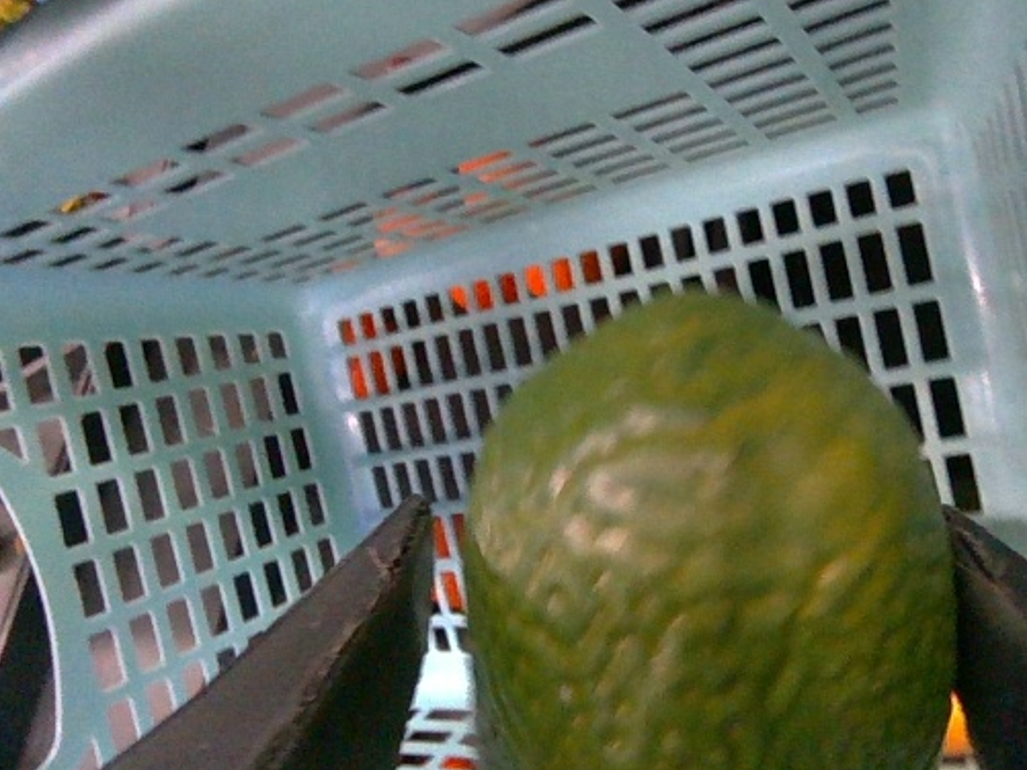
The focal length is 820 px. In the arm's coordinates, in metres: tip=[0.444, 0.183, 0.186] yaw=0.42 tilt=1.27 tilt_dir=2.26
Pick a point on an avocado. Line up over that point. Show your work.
Avocado: at (708, 545)
Going straight down, the gripper lands at: (669, 530)
Gap right in the image ≈ 0.018 m
Gap up in the image ≈ -0.014 m
Image right, in the arm's axes = (cos(yaw), sin(yaw)) = (cos(0.42), sin(0.42)) = (0.913, 0.408)
Image up, in the arm's axes = (-sin(yaw), cos(yaw)) = (-0.408, 0.913)
Move = gap right · image right + gap up · image up = 0.018 · (0.913, 0.408) + (-0.014) · (-0.408, 0.913) = (0.022, -0.005) m
Goal = tip + move = (0.444, 0.183) + (0.022, -0.005) = (0.466, 0.178) m
Distance to move = √(0.022² + (-0.005)²) = 0.023 m
Already lined up (within 0.02 m)? 0.023 ≥ 0.02, so no
